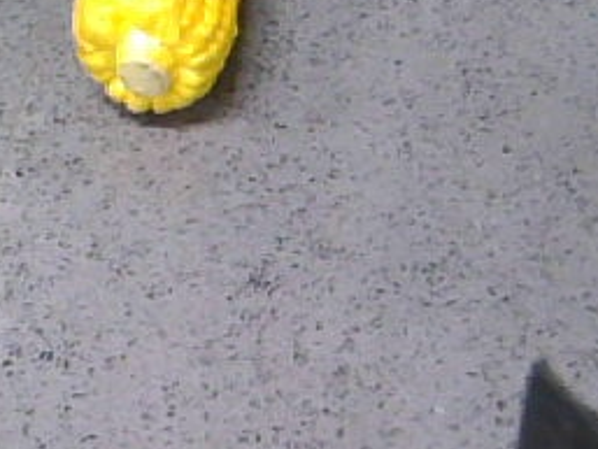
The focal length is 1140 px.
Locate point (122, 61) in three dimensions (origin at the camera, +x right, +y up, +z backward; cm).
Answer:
(-5.2, 4.8, -33.5)

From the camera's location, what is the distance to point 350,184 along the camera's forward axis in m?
0.354

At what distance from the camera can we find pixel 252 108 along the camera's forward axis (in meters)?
0.371

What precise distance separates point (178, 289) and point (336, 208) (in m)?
0.056

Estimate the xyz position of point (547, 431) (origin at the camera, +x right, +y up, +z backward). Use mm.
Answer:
(22, -19, -108)

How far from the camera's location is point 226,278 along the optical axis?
32.9 cm

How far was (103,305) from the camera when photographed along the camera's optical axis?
320 mm

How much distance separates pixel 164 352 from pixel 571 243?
0.405 feet

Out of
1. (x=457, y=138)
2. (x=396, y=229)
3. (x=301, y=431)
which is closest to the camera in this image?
(x=301, y=431)

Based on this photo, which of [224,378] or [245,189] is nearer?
[224,378]

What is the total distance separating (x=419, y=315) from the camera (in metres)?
0.327

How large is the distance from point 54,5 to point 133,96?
0.068 meters

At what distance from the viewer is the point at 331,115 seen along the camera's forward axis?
37.1 centimetres

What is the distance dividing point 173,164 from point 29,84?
0.059 metres

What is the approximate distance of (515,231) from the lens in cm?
34.7

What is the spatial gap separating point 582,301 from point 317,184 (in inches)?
3.23

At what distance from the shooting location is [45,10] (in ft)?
1.286

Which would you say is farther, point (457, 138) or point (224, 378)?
point (457, 138)

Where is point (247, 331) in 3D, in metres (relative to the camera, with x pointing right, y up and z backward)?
(-0.014, -0.030, -0.319)

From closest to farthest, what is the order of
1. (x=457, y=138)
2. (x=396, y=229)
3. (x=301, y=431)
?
1. (x=301, y=431)
2. (x=396, y=229)
3. (x=457, y=138)

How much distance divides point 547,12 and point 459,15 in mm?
30

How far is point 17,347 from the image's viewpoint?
309mm
